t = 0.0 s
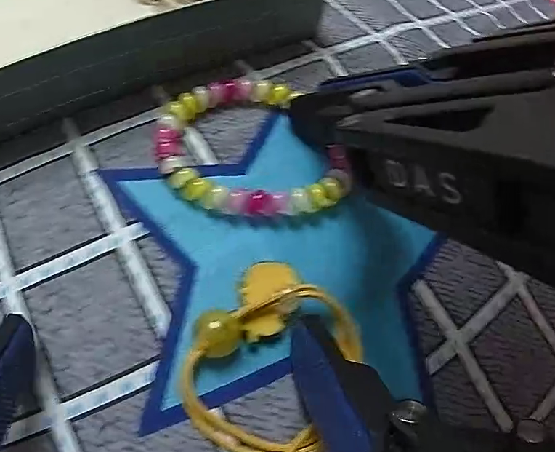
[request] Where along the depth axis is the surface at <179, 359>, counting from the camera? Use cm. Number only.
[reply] 12.0
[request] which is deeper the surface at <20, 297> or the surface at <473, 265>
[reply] surface at <473, 265>
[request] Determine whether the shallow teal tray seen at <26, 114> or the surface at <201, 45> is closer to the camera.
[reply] shallow teal tray seen at <26, 114>
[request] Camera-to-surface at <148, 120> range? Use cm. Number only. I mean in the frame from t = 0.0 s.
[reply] 16.2
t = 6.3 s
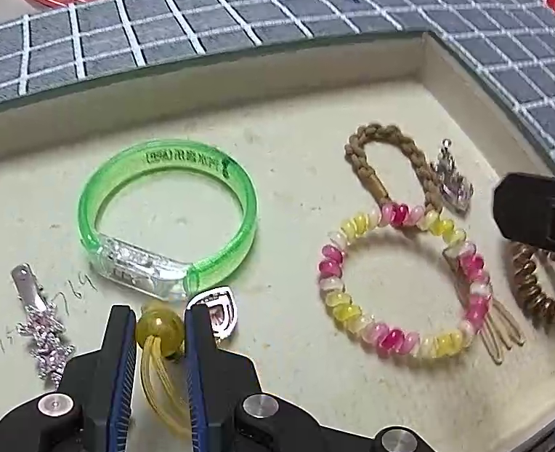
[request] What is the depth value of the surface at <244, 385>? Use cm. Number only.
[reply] 8.9
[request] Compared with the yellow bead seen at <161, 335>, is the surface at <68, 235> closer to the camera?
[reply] No
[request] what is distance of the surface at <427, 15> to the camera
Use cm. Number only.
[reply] 33.4
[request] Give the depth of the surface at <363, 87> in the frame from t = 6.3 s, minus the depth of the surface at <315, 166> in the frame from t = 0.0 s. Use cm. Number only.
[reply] 9.3
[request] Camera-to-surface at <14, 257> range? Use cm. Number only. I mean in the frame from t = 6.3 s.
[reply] 17.0
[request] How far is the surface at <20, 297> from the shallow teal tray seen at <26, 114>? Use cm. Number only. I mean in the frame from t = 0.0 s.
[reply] 6.9
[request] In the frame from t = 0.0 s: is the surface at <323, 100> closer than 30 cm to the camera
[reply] Yes
